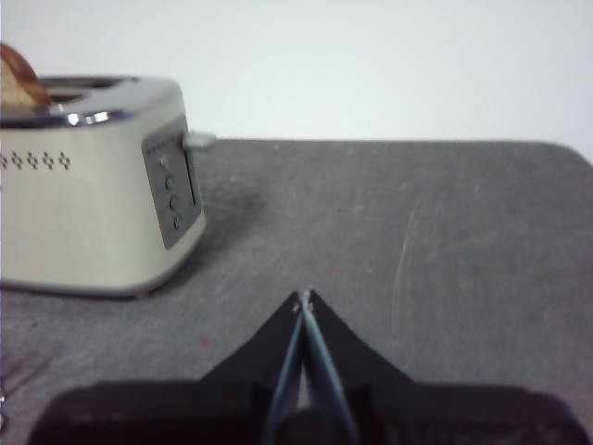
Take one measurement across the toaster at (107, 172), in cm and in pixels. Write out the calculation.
Physical size: about 20.5 cm
Opposite edges: (107, 77), (107, 296)
Apparent size = 296 - 77 = 219 px
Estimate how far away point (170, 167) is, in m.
0.382
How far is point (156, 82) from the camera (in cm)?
39.4
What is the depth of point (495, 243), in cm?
45.9
